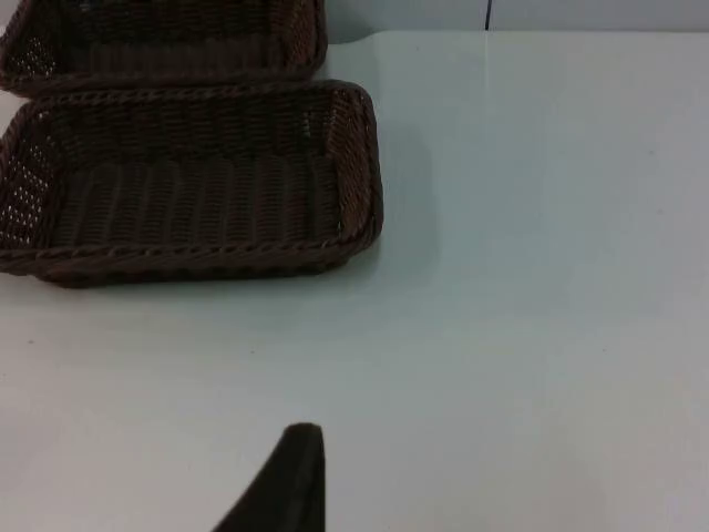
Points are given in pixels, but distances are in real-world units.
Prompt: Measure the point at (639, 81) to the point at (681, 487), straight line.
Response: 16.3 inches

Prompt: How much distance separates the camera from the point at (681, 487)?
Response: 15.4 inches

Prompt: Depth estimate for the point at (299, 405), please.
Response: 17.2 inches

Prompt: Length of the straight line joining the point at (686, 483) and the point at (299, 405)?
Response: 9.2 inches

Prompt: Depth to the point at (639, 81), please.
Response: 25.7 inches

Prompt: What's the depth to the point at (449, 397)?
Response: 17.2 inches

Prompt: distance between the point at (449, 397) and the point at (298, 470)?
Response: 13.8 inches

Prompt: How far from the camera would you say the point at (624, 439) is?
Response: 16.2 inches

